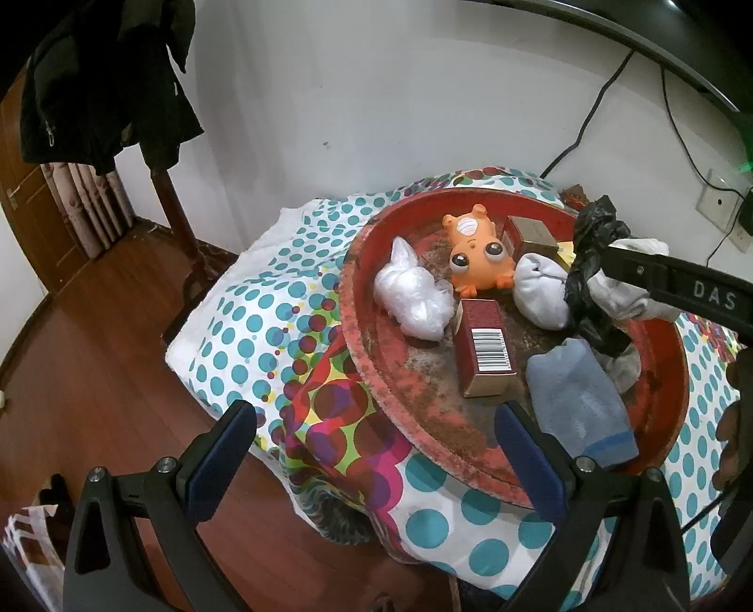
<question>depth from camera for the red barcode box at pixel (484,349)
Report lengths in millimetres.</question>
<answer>Approximately 172 millimetres.</answer>
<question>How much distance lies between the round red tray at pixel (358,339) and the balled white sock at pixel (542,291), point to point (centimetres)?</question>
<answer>That's roughly 14.0 centimetres.</answer>
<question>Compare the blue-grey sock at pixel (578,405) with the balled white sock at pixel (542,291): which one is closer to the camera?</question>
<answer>Looks like the blue-grey sock.</answer>
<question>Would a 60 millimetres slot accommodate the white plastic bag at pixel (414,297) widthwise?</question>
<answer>Yep.</answer>
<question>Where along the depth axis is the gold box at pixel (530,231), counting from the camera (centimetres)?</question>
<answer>The gold box at pixel (530,231) sits about 23.2 centimetres away.</answer>
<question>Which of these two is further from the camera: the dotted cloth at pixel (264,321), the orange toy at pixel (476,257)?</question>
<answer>It would be the dotted cloth.</answer>
